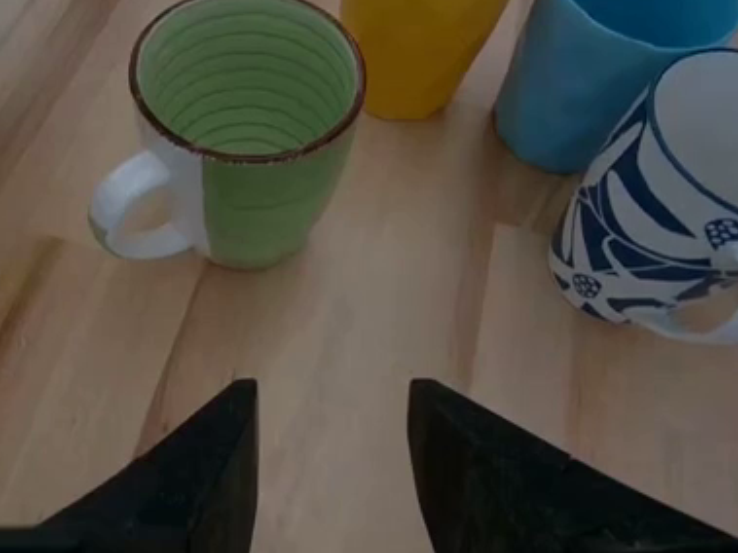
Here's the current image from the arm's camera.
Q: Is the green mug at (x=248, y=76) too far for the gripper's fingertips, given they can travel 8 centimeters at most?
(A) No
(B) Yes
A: B
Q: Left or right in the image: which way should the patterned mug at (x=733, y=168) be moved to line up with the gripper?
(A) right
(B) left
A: B
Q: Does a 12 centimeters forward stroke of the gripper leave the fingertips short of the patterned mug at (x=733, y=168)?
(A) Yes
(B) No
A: A
